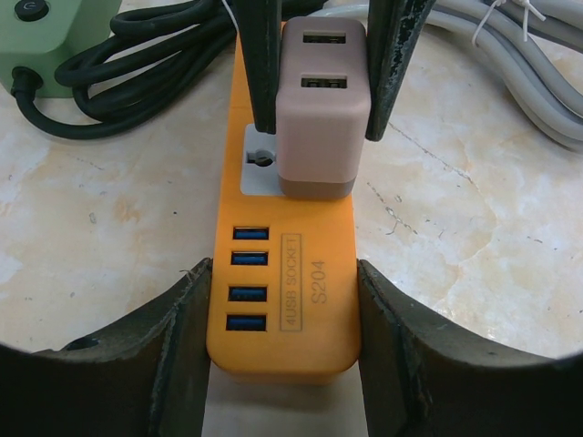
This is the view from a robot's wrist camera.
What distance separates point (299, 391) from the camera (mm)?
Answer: Approx. 142 millimeters.
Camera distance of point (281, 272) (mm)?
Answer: Approx. 129 millimeters.
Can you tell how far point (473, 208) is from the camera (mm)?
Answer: Approx. 178 millimeters.
